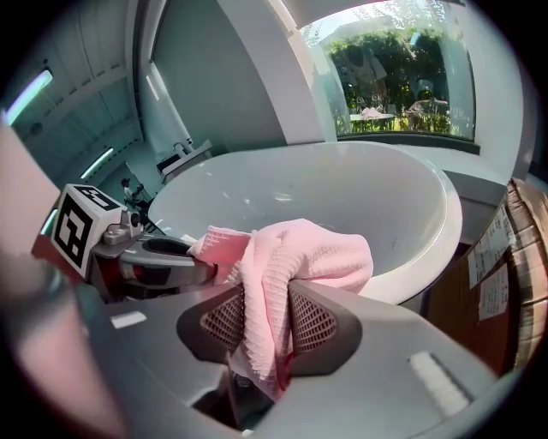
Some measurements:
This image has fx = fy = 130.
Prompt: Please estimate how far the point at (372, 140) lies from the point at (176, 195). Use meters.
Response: 1.208 meters

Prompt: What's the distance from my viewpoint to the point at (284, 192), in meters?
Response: 0.765 meters

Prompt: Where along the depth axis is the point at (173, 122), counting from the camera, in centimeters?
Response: 122.0 centimeters

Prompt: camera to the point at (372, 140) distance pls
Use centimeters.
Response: 52.2 centimeters

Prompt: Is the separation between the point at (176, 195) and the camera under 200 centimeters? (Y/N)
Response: Y

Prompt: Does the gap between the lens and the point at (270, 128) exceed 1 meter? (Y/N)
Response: N

